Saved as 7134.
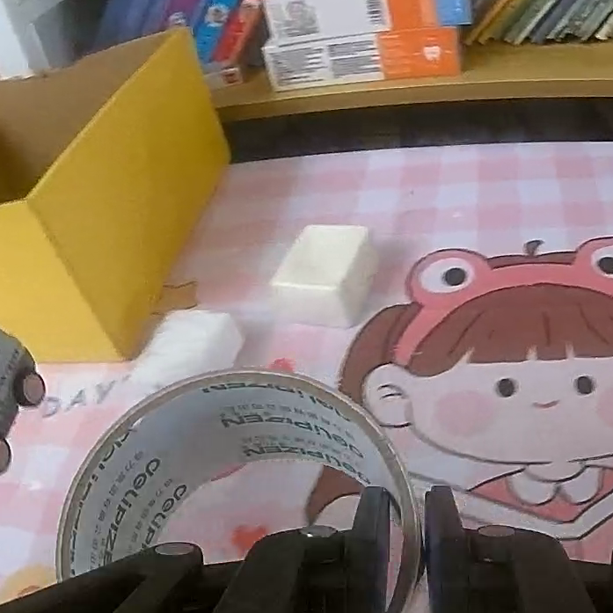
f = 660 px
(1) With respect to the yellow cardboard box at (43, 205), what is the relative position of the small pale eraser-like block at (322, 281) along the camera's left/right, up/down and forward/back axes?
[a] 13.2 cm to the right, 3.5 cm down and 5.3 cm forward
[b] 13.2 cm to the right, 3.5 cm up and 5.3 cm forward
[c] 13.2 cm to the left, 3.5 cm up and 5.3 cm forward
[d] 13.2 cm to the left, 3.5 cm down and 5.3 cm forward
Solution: [a] 13.2 cm to the right, 3.5 cm down and 5.3 cm forward
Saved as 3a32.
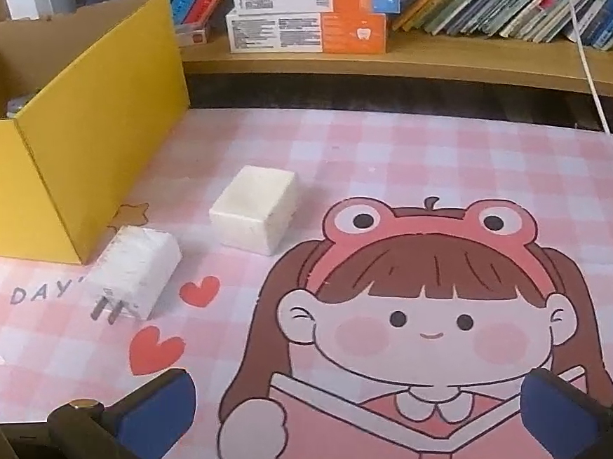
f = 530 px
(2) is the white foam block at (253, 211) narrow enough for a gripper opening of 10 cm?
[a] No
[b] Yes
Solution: [b] Yes
